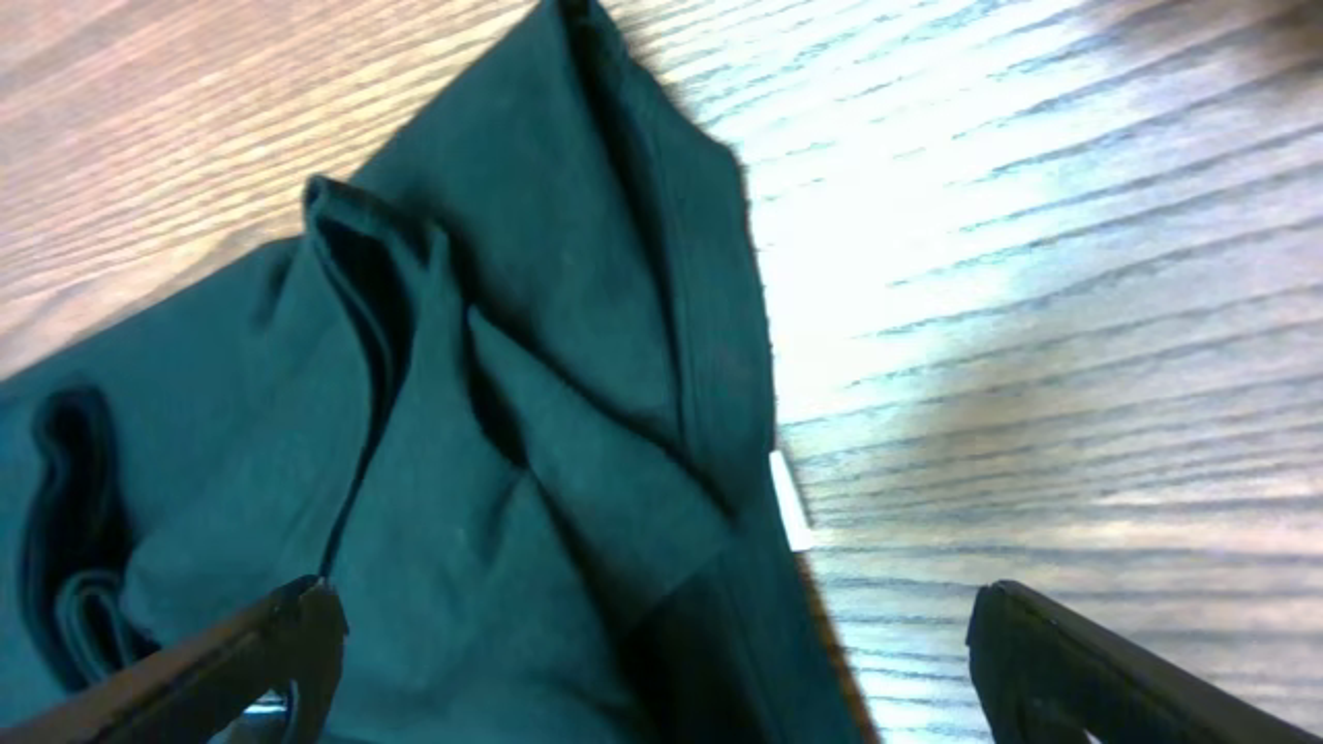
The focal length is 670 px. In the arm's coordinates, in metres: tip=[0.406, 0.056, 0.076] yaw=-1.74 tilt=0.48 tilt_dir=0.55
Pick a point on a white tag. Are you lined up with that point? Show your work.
White tag: pixel (782, 484)
Where the gripper would land: (761, 482)
Error right in the picture: about 0.005 m
Error up in the picture: about 0.000 m
Picture right, in the arm's axes = (cos(yaw), sin(yaw)) = (cos(-1.74), sin(-1.74)) = (-0.168, -0.986)
Picture up, in the arm's axes = (-sin(yaw), cos(yaw)) = (0.986, -0.168)
Move = error right * picture right + error up * picture up = 0.005 * (-0.168, -0.986) + 0.000 * (0.986, -0.168) = (-0.001, -0.005) m
Target = tip + move = (0.406, 0.056) + (-0.001, -0.005) = (0.405, 0.051) m
Length of the move = sqrt((-0.001)^2 + (-0.005)^2) = 0.005 m
Lined up (within 0.02 m)? 0.005 < 0.02, so yes
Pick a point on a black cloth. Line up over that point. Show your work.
Black cloth: pixel (462, 352)
Where the gripper would land: (761, 482)
Error right in the picture: about -0.084 m
Error up in the picture: about 0.033 m
Picture right, in the arm's axes = (cos(yaw), sin(yaw)) = (cos(-1.74), sin(-1.74)) = (-0.168, -0.986)
Picture up, in the arm's axes = (-sin(yaw), cos(yaw)) = (0.986, -0.168)
Move = error right * picture right + error up * picture up = -0.084 * (-0.168, -0.986) + 0.033 * (0.986, -0.168) = (0.047, 0.077) m
Target = tip + move = (0.406, 0.056) + (0.047, 0.077) = (0.453, 0.133) m
Length of the move = sqrt(0.047^2 + 0.077^2) = 0.090 m
Already lined up (within 0.02 m)? 0.090 >= 0.02, so no
